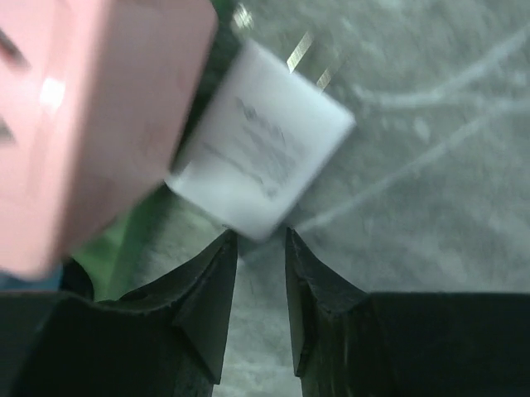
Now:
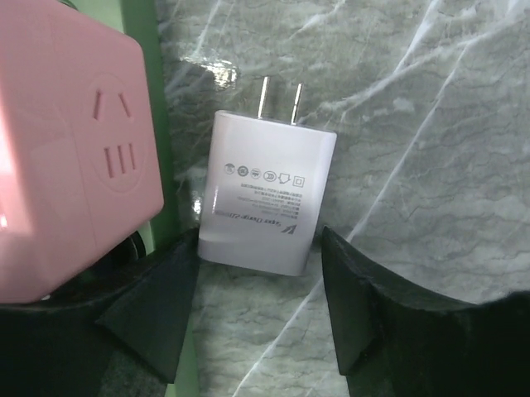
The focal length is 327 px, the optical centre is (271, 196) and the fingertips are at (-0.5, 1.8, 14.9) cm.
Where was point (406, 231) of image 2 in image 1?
[360, 243]
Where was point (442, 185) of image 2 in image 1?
[412, 219]
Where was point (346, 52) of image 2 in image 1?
[402, 50]
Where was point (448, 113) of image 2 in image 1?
[452, 157]
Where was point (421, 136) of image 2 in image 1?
[420, 165]
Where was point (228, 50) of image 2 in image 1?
out of view
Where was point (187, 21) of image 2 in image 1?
out of view
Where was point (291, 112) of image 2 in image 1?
[320, 74]
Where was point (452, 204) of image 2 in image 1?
[409, 240]
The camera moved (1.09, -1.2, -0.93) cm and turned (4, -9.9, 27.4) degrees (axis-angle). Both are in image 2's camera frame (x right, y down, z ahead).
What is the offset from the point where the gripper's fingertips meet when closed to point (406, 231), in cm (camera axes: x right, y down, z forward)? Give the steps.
Match in image 1: (360, 243)
Lens distortion: small
Corrected for the turn = (360, 243) rotated by (-4, 9.9, -27.4) degrees = (442, 206)
Shift in x = 442 - 406 = 36 px
Pixels from centre = 442 - 271 = 171 px
Depth = (focal length × move right - pixels from centre × move ahead) / shift = (327 × 1.09 - 171 × (-0.93)) / 36 = (356.43 - (-159.03)) / 36 = 515.46 / 36 = 14.3 cm
Right of the camera = (x - centre x) × depth / focal length = (406 - 271) × 14.3 / 327 = 5.9 cm
Down from the camera = (y - centre y) × depth / focal length = (231 - 196) × 14.3 / 327 = 1.5 cm
From the fingertips = (right, down, depth) - fingertips = (5.9, 1.5, 14.3) - (-0.5, 1.8, 14.9) = (6.4, -0.3, -0.6) cm
Between the fingers? no
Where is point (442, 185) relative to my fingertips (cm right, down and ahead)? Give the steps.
Match in image 1: (412, 219)
Lens distortion: small
Corrected for the turn = (412, 219) rotated by (-4, 9.9, -27.4) degrees = (483, 156)
Shift in x = 483 - 442 = 41 px
Pixels from centre = 483 - 271 = 212 px
Depth = (focal length × move right - pixels from centre × move ahead) / shift = (327 × 1.09 - 212 × (-0.93)) / 41 = (356.43 - (-197.16)) / 41 = 553.59 / 41 = 13.5 cm
Right of the camera = (x - centre x) × depth / focal length = (442 - 271) × 13.5 / 327 = 7.1 cm
Down from the camera = (y - centre y) × depth / focal length = (185 - 196) × 13.5 / 327 = -0.5 cm
From the fingertips = (right, down, depth) - fingertips = (7.1, -0.5, 13.5) - (-0.5, 1.8, 14.9) = (7.6, -2.3, -1.4) cm
Between the fingers? no
